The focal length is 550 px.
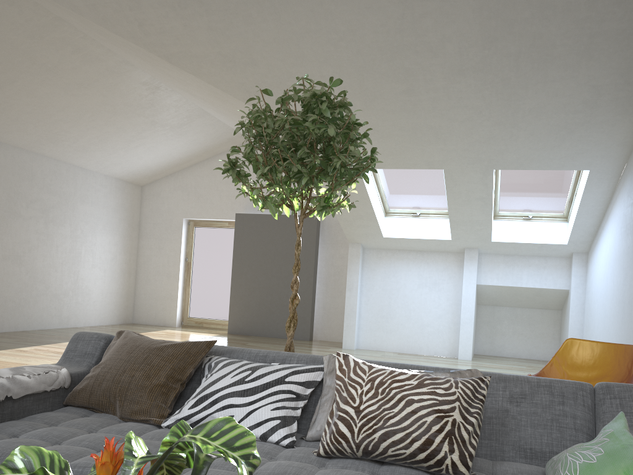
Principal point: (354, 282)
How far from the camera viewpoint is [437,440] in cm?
171

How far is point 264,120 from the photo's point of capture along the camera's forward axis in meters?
2.63

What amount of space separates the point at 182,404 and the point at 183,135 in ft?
26.5

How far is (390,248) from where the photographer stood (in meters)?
8.86

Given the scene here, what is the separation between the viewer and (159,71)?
6.61 metres

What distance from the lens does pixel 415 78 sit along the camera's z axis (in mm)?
5293

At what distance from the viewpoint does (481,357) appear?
896 cm

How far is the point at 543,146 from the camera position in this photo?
5.94m

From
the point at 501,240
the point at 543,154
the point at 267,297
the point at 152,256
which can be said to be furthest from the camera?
the point at 152,256

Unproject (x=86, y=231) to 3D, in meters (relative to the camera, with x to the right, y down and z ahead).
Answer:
(-4.72, -0.92, 9.68)

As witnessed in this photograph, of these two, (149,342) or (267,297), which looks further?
(267,297)

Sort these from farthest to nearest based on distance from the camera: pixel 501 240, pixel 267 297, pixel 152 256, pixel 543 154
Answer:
pixel 152 256
pixel 267 297
pixel 501 240
pixel 543 154

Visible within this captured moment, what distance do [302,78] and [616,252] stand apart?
492 cm

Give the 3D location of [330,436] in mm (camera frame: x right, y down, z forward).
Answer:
(-80, 510, 1819)

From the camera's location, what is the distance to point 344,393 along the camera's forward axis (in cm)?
189

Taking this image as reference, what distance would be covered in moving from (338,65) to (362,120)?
81 centimetres

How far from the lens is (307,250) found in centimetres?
983

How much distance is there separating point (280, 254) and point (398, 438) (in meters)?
8.41

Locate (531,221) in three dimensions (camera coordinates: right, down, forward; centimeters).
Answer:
(258, -90, 799)

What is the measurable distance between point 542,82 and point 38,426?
4.87 metres

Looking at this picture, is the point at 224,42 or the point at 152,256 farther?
the point at 152,256

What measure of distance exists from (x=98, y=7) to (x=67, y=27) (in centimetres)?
133
